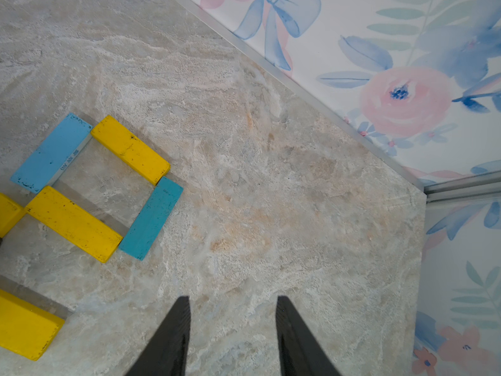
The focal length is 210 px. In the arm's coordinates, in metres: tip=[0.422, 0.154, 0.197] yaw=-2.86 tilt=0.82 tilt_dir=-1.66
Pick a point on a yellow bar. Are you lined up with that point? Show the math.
Yellow bar: pixel (51, 207)
Going straight down, the gripper lands at: (182, 273)
Error right in the picture ≈ -0.138 m
Error up in the picture ≈ 0.062 m
Picture right, in the arm's axes = (cos(yaw), sin(yaw)) = (cos(-2.86), sin(-2.86)) = (-0.961, -0.278)
Picture up, in the arm's axes = (-sin(yaw), cos(yaw)) = (0.278, -0.961)
Move = error right × picture right + error up × picture up = -0.138 × (-0.961, -0.278) + 0.062 × (0.278, -0.961) = (0.150, -0.021) m
New position = tip + move = (0.422, 0.154) + (0.150, -0.021) = (0.572, 0.133) m
Distance to move = √(0.150² + (-0.021)²) = 0.151 m
Lined up (within 0.02 m)? 0.151 ≥ 0.02, so no
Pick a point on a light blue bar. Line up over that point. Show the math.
Light blue bar: pixel (43, 167)
Going straight down, the gripper lands at: (182, 273)
Error right in the picture ≈ -0.153 m
Error up in the picture ≈ 0.100 m
Picture right, in the arm's axes = (cos(yaw), sin(yaw)) = (cos(-2.86), sin(-2.86)) = (-0.961, -0.278)
Picture up, in the arm's axes = (-sin(yaw), cos(yaw)) = (0.278, -0.961)
Move = error right × picture right + error up × picture up = -0.153 × (-0.961, -0.278) + 0.100 × (0.278, -0.961) = (0.175, -0.054) m
New position = tip + move = (0.422, 0.154) + (0.175, -0.054) = (0.597, 0.100) m
Distance to move = √(0.175² + (-0.054)²) = 0.183 m
Lined up before the move (within 0.02 m)? 0.183 ≥ 0.02, so no
